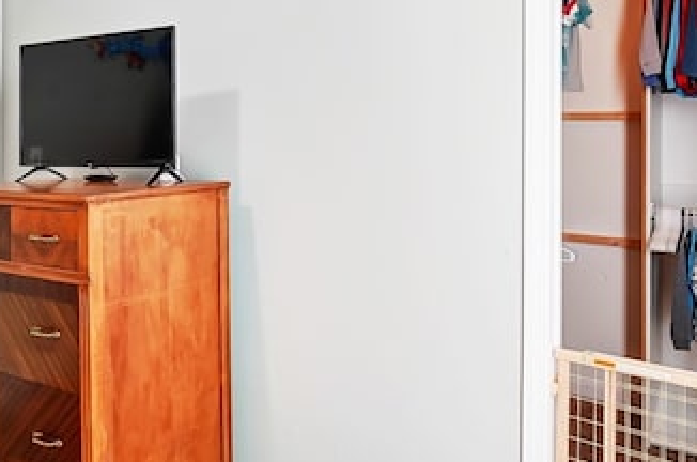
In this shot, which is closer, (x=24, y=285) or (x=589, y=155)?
(x=24, y=285)

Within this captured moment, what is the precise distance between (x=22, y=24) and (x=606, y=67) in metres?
2.70

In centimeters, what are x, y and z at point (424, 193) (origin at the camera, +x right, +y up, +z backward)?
(21, 11, -169)

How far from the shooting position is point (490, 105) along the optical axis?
153 centimetres

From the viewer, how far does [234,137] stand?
2.08m

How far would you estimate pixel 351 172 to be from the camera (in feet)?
5.97

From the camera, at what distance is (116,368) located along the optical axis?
1.72 m

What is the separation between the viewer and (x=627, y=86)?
275 cm

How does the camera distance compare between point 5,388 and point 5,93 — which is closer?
point 5,388

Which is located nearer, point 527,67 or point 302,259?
point 527,67

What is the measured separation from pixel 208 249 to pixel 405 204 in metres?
0.64

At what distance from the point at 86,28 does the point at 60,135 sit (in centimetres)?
60

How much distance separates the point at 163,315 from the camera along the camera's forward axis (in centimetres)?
185

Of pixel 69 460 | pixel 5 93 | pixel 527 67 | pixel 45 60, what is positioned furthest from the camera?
pixel 5 93

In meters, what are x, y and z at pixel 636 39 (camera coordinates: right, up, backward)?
(1.34, 0.89, -2.70)

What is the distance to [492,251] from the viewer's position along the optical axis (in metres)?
1.59

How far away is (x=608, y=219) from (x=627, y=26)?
915 mm

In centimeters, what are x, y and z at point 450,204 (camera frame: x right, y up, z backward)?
(28, 8, -165)

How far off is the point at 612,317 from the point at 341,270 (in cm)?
166

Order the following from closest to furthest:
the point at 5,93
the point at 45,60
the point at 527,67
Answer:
1. the point at 527,67
2. the point at 45,60
3. the point at 5,93

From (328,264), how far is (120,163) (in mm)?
751

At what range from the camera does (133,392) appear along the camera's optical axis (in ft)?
5.83

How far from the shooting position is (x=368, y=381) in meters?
1.88
